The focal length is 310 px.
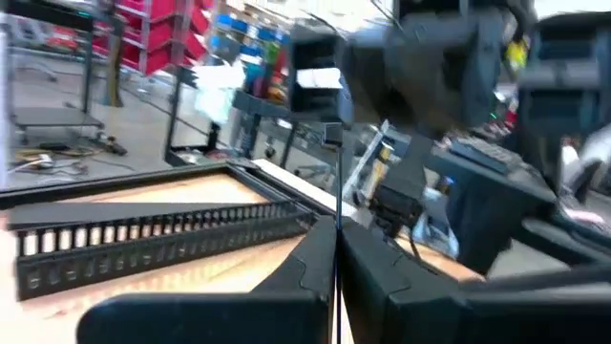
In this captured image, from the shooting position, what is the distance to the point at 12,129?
222.8cm

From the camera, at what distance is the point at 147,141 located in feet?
9.427

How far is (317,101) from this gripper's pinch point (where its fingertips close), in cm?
13.8

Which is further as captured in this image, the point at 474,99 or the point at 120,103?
the point at 120,103

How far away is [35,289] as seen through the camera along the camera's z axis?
294 millimetres

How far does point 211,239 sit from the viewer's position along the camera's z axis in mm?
418

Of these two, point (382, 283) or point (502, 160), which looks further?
point (502, 160)

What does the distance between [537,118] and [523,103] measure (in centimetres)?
1.1

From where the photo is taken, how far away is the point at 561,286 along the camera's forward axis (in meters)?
0.406

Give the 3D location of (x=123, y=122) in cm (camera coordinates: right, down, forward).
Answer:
(-189.4, -53.3, 314.8)

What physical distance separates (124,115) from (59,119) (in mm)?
1019

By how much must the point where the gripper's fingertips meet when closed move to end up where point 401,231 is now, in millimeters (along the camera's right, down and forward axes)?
(150, 78, 420)

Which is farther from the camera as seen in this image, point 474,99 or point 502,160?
point 502,160

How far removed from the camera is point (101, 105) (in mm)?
3398

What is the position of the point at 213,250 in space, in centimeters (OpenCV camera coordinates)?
(-13.2, 10.6, 42.9)

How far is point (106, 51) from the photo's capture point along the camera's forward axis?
3.345m

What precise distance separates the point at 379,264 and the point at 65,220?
1.352 feet

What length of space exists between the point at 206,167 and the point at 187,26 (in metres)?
3.919

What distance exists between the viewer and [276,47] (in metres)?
1.653

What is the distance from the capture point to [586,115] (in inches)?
6.02

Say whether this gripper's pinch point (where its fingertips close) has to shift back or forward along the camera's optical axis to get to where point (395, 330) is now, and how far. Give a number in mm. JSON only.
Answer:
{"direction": "back", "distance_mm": 55}

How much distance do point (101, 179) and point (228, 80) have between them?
1478mm

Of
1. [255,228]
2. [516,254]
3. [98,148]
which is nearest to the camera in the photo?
[255,228]

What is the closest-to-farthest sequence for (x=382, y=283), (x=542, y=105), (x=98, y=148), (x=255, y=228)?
(x=382, y=283), (x=542, y=105), (x=255, y=228), (x=98, y=148)

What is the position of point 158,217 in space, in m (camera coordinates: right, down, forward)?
(-0.194, 0.055, 0.398)

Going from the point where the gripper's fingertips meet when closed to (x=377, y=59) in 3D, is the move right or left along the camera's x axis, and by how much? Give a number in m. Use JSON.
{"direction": "right", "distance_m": 0.033}

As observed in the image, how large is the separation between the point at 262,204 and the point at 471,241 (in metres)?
0.657
